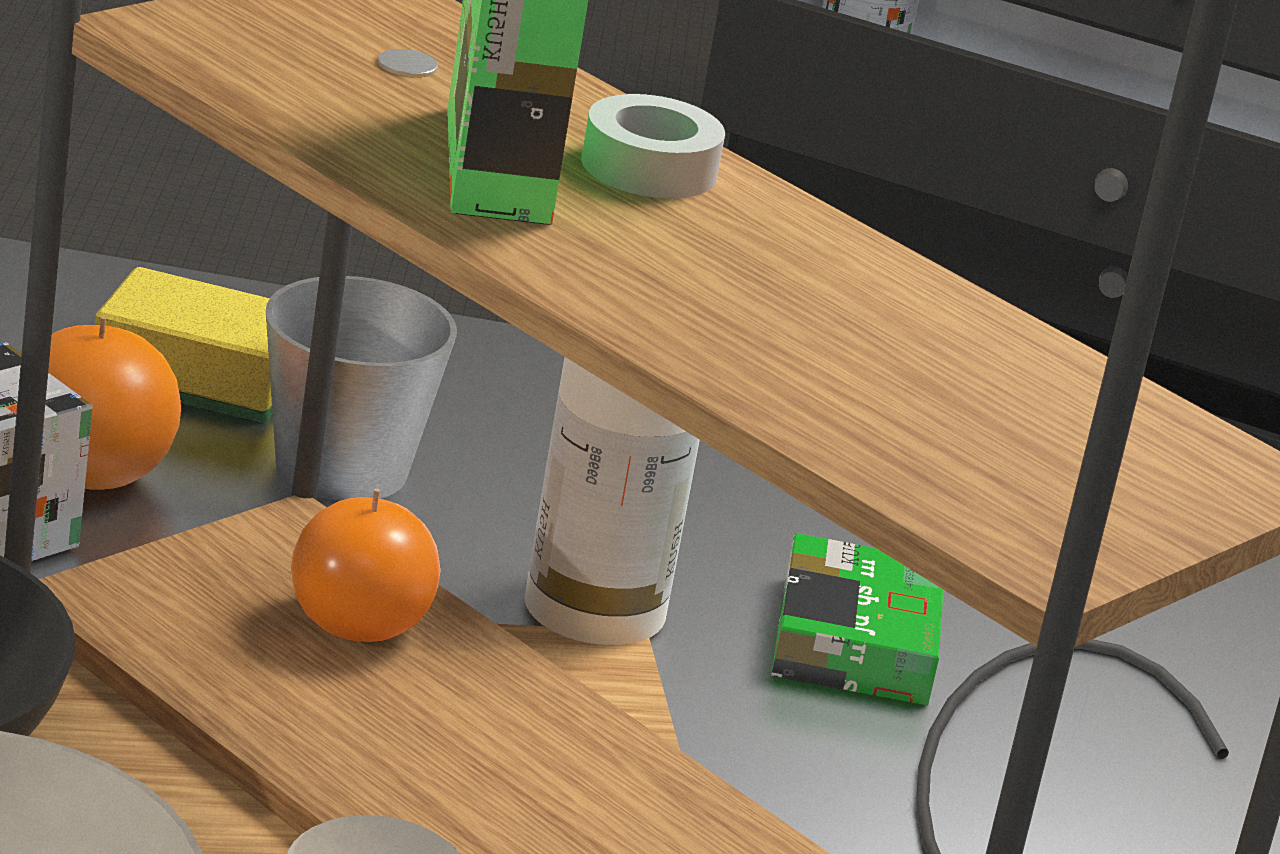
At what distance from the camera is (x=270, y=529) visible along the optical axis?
5.324ft

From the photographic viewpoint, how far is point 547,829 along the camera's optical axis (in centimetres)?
145.1

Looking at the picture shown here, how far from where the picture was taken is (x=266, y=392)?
172.8cm

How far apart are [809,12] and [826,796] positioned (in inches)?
62.62

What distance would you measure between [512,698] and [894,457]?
14.41 inches

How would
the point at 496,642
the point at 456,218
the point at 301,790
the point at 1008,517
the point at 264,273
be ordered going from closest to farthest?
the point at 1008,517 → the point at 456,218 → the point at 301,790 → the point at 496,642 → the point at 264,273

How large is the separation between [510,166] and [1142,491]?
10.38 inches

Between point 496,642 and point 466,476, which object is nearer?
point 496,642

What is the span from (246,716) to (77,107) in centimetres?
223.9

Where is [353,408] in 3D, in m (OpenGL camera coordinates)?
(-0.131, 0.008, -1.651)

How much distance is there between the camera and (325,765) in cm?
146.6

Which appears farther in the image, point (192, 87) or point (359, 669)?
point (359, 669)

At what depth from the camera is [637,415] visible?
1.551 meters

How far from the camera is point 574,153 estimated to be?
138.7 centimetres

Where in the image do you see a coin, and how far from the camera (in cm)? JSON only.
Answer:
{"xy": [407, 63], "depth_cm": 143.3}

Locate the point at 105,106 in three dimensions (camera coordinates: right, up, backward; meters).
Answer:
(-0.540, 0.324, -3.659)

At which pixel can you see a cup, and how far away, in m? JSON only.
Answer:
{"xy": [360, 393], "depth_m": 1.646}

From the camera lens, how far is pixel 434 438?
175.2 cm

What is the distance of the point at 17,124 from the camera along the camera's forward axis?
3.589 metres
